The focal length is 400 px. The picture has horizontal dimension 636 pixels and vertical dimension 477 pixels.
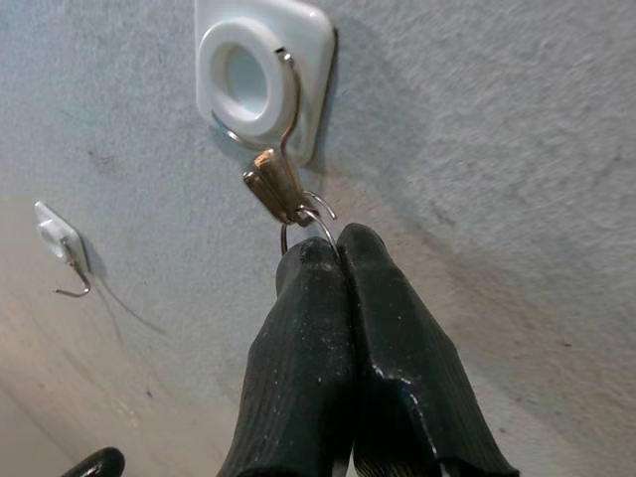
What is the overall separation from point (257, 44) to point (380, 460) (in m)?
0.096

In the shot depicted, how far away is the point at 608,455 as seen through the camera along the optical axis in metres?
0.121

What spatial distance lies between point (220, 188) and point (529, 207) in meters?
0.107

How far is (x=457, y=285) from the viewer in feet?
0.390

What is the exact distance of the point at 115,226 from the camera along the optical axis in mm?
219

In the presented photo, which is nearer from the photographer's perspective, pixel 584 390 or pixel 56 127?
pixel 584 390

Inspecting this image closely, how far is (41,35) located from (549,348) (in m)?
0.222

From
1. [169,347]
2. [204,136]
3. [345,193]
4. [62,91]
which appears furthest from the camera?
[169,347]

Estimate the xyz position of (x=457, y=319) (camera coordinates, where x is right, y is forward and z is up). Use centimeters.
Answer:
(4.4, 12.5, -2.8)

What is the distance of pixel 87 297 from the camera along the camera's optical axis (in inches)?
11.82

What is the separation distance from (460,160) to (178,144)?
4.20 inches

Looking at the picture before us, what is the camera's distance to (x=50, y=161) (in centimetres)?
22.2

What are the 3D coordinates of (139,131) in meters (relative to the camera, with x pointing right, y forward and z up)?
(-0.073, 0.165, 0.041)

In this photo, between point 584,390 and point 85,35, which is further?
point 85,35

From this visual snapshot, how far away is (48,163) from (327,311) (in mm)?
226

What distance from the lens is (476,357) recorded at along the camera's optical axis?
5.08 inches

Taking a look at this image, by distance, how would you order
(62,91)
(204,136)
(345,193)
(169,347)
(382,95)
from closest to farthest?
(382,95), (345,193), (204,136), (62,91), (169,347)

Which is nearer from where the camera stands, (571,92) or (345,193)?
(571,92)

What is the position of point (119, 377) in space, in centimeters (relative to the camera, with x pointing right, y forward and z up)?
(-18.3, 36.7, -13.5)

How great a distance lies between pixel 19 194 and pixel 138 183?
0.144 m

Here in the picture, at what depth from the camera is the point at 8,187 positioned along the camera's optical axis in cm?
27.2

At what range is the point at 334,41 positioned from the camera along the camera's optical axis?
10.0 centimetres

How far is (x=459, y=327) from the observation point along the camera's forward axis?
0.415 feet
